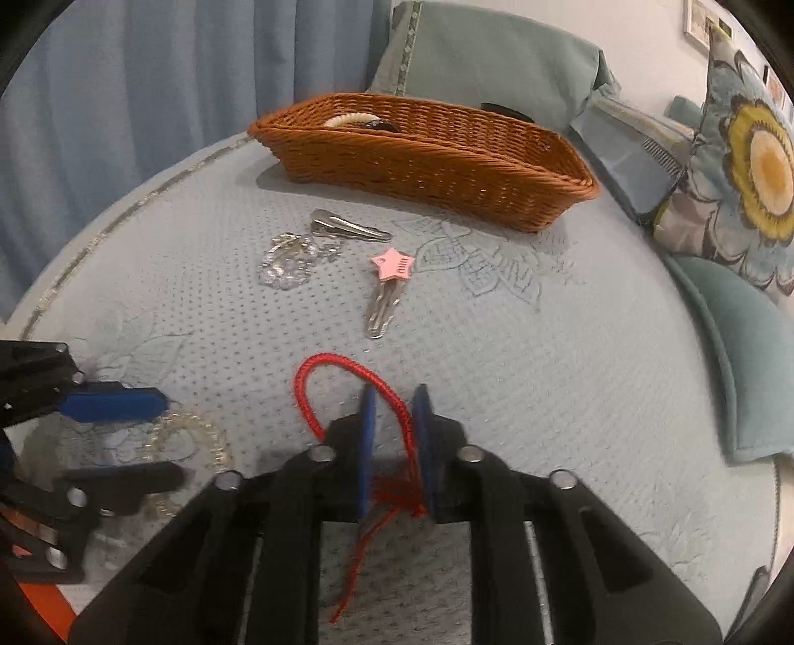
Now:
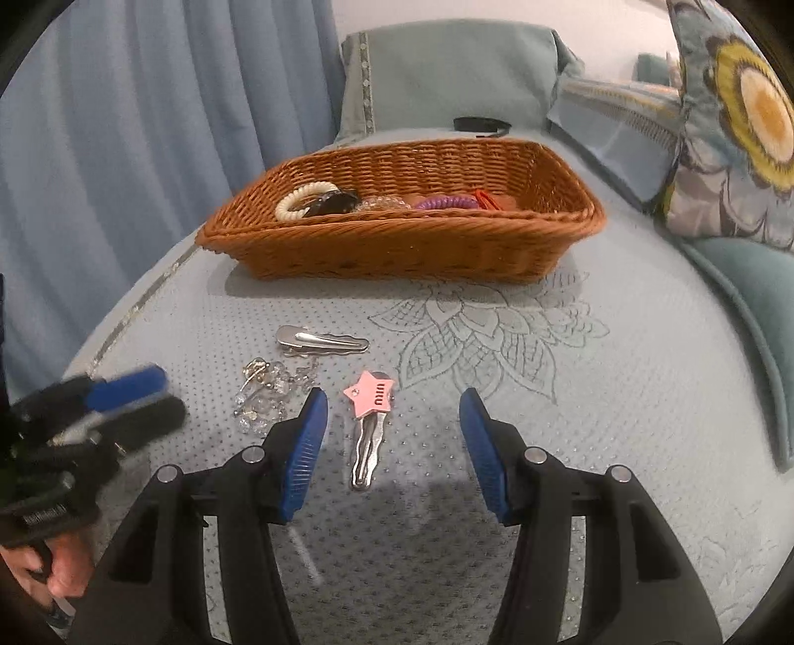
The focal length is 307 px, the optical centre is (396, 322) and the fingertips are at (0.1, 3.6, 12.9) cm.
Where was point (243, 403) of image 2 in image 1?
[272, 260]
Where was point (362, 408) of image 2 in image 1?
[386, 273]
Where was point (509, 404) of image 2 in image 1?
[500, 302]
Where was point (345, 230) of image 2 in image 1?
[393, 143]
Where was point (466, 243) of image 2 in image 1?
[486, 180]
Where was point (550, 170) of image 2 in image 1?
[562, 155]
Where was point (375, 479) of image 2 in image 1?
[387, 331]
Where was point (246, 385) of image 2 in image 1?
[275, 249]
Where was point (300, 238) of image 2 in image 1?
[351, 144]
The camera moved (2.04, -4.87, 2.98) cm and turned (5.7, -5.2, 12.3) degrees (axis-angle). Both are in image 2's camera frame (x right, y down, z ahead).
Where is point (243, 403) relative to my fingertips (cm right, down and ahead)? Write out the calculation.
Same point in image 1: (272, 260)
Lens distortion: too large to triangulate
Estimated depth ~ 15.5 cm
Right of the camera ~ -8.7 cm
Down from the camera ~ 4.6 cm
Offset = (right, down, depth) - fingertips = (-8.7, 4.6, 15.5) - (0.1, 3.6, 12.9) = (-8.8, 1.0, 2.6) cm
Between the fingers? no
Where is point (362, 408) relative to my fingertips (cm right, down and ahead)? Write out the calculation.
Same point in image 1: (386, 273)
Lens distortion: small
Without the rotation = (386, 273) rotated by (-5.7, 5.2, -12.3) degrees = (407, 304)
Shift in y = 304 - 408 = -104 px
Pixels from centre = 304 - 322 = -18 px
Depth = (focal length * move down - pixels from centre * move ahead) / shift = (307 * (-4.87) - (-18) * 2.98) / (-104) = (-1495.09 - (-53.64)) / (-104) = -1441.45 / (-104) = 13.9 cm
Right of the camera = (x - centre x) * depth / focal length = (362 - 396) * 13.9 / 307 = -1.5 cm
Down from the camera = (y - centre y) * depth / focal length = (408 - 322) * 13.9 / 307 = 3.9 cm
Offset = (right, down, depth) - fingertips = (-1.5, 3.9, 13.9) - (0.1, 3.6, 12.9) = (-1.6, 0.3, 1.0) cm
Between the fingers? maybe
